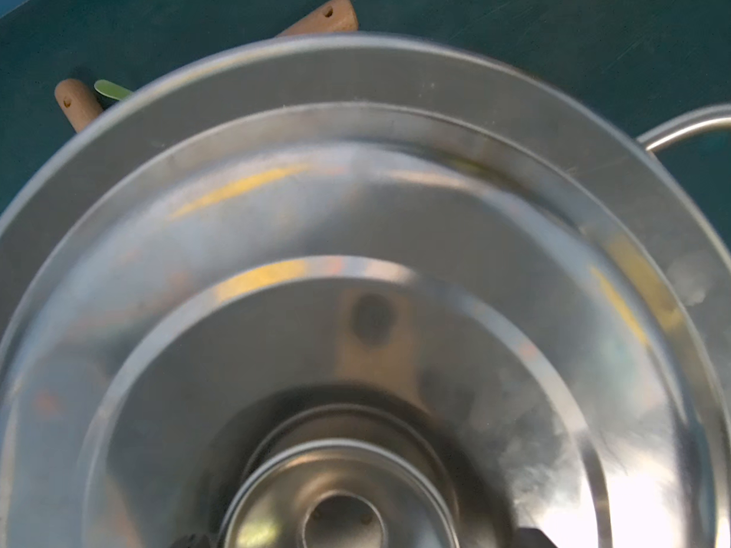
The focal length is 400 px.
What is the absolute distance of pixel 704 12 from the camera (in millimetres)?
278

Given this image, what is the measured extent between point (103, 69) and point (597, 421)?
37.1cm

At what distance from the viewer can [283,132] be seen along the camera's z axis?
0.345 feet

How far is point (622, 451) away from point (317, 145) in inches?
4.39

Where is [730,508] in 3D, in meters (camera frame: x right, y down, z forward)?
(0.101, 0.061, 0.106)

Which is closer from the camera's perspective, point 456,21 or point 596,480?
point 596,480

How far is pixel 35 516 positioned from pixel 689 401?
190 mm

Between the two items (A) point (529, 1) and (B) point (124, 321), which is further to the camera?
(A) point (529, 1)

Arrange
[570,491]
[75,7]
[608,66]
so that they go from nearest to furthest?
[570,491], [608,66], [75,7]

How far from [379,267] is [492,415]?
0.156 ft

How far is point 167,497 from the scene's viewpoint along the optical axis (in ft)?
0.35

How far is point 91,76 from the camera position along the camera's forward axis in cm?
30.3

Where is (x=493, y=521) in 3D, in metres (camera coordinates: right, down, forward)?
(0.034, 0.062, 0.102)

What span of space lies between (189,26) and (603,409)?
34.3cm

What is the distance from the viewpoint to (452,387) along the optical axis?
10.4 centimetres

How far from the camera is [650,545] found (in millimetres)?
103

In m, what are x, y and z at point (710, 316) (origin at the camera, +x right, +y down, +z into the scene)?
(0.092, 0.011, 0.105)

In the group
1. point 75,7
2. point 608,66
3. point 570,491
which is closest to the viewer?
point 570,491

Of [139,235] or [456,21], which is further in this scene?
[456,21]

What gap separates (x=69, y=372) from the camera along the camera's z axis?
11.2cm

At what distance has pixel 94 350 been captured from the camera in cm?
11.1

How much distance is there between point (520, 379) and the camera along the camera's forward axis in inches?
4.09

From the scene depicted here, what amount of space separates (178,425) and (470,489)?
8.1 cm
